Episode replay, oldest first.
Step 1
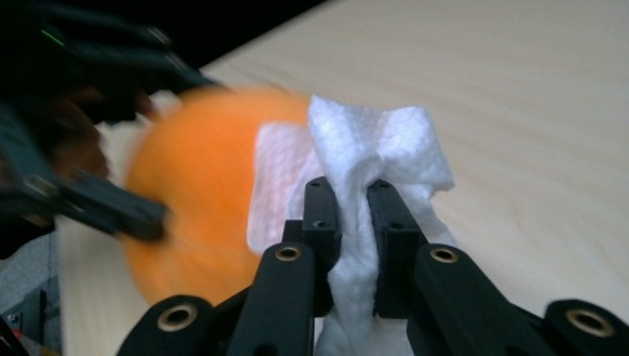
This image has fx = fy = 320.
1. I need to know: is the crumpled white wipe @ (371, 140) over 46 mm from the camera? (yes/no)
yes
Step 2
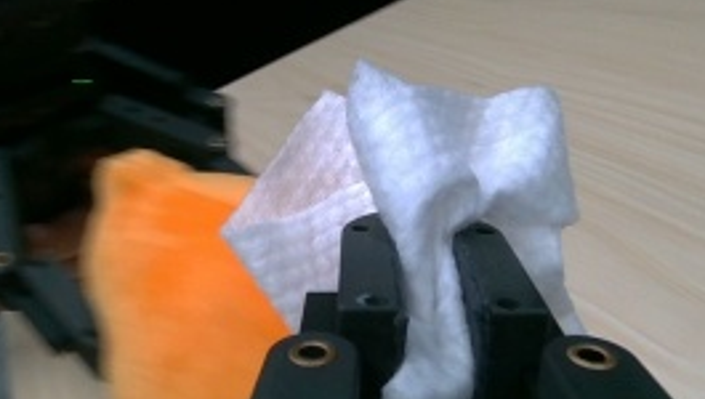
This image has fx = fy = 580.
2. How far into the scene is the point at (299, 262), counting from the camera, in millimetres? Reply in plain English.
That's 115 mm.
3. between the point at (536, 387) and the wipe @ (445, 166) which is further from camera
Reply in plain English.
My answer is the wipe @ (445, 166).
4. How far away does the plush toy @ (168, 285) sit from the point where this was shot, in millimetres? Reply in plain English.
Depth: 142 mm.
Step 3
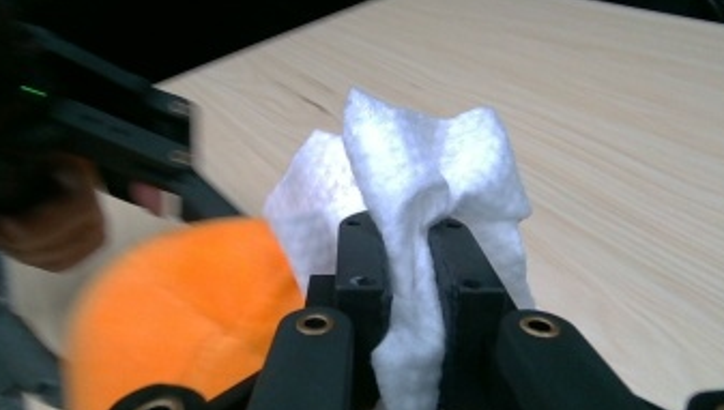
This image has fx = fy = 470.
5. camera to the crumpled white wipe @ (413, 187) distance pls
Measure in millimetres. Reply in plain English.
It's about 95 mm away.
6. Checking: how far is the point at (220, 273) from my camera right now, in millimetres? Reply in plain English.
123 mm or so.
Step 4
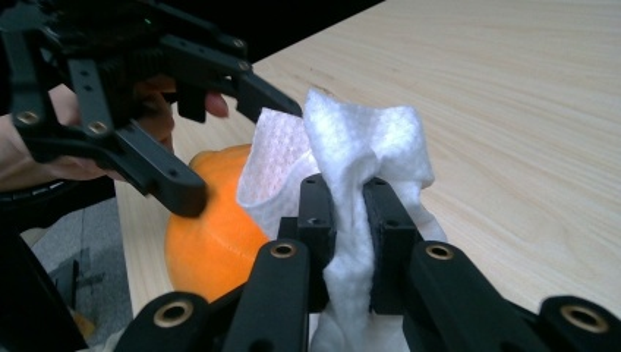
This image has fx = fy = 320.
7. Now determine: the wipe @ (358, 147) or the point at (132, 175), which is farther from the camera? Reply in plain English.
The point at (132, 175) sits farther back.
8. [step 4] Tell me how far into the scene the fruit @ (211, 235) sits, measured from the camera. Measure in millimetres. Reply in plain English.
Maybe 115 mm.
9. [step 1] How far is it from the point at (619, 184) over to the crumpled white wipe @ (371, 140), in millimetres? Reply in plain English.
Approximately 169 mm.
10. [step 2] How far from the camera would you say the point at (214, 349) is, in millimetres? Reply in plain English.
The point at (214, 349) sits about 129 mm away.
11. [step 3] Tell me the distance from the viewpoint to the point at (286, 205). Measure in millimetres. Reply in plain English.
128 mm.
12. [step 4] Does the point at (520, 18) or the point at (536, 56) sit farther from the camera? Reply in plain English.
It would be the point at (520, 18).
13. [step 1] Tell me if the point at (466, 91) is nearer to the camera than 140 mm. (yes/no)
no
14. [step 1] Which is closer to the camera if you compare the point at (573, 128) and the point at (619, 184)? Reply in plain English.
The point at (619, 184).
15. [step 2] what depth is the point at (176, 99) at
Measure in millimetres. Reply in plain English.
Roughly 219 mm from the viewpoint.
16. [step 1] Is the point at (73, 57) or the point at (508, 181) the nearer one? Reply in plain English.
The point at (73, 57) is nearer.
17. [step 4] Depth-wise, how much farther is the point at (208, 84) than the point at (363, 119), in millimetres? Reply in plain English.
The point at (208, 84) is 63 mm farther back.
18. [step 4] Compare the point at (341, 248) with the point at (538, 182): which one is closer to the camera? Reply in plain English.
Going with the point at (341, 248).
